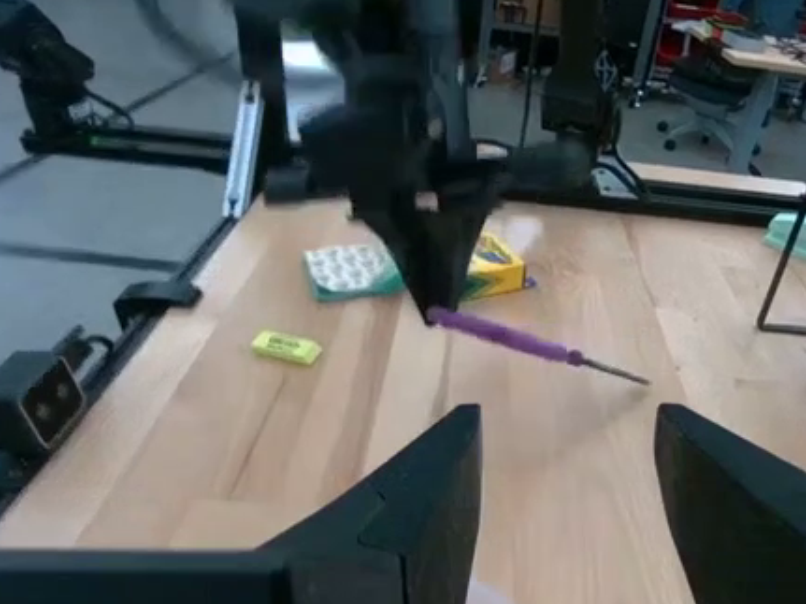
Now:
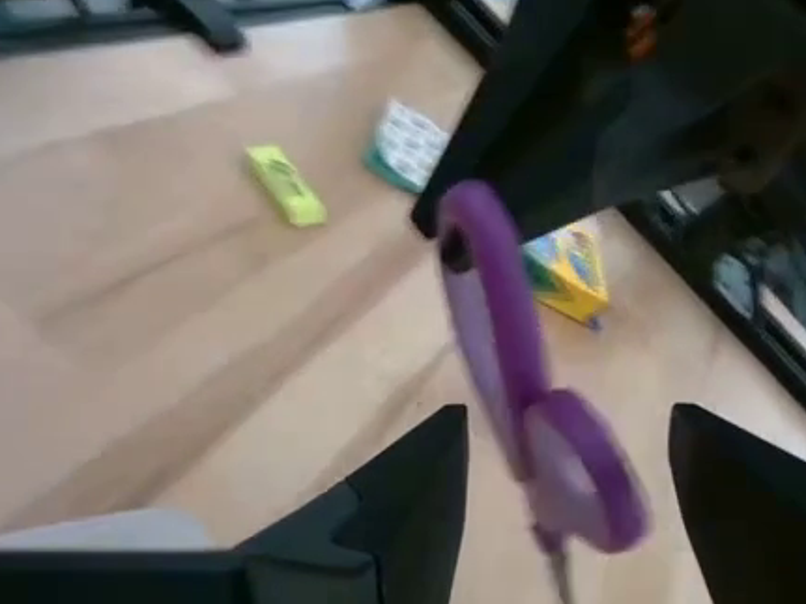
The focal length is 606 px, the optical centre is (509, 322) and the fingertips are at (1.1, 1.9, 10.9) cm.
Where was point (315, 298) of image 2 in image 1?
[350, 391]
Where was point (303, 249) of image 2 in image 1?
[323, 372]
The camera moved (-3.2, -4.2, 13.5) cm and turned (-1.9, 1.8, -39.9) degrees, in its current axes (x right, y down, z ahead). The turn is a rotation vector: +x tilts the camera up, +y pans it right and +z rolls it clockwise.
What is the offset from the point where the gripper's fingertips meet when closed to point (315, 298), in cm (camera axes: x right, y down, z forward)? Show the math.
Match in image 1: (350, 391)
Lens distortion: small
Corrected for the turn = (350, 391) rotated by (1.9, -1.8, 39.9) degrees = (330, 247)
Parallax in y = 247 − 298 = -51 px
Pixels from centre = 247 − 322 = -75 px
Depth = (focal length × move down − pixels from centre × move ahead) / parallax = (606 × (-4.2) − (-75) × 13.5) / (-51) = (-2545.2 − (-1012.5)) / (-51) = -1532.7 / (-51) = 30.1 cm
Right of the camera = (x − centre x) × depth / focal length = (315 − 509) × 30.1 / 606 = -9.6 cm
Down from the camera = (y − centre y) × depth / focal length = (298 − 322) × 30.1 / 606 = -1.2 cm
From the fingertips = (right, down, depth) − fingertips = (-9.6, -1.2, 30.1) − (1.1, 1.9, 10.9) = (-10.7, -3.1, 19.2) cm
Would closing now pinch that exact spot? no
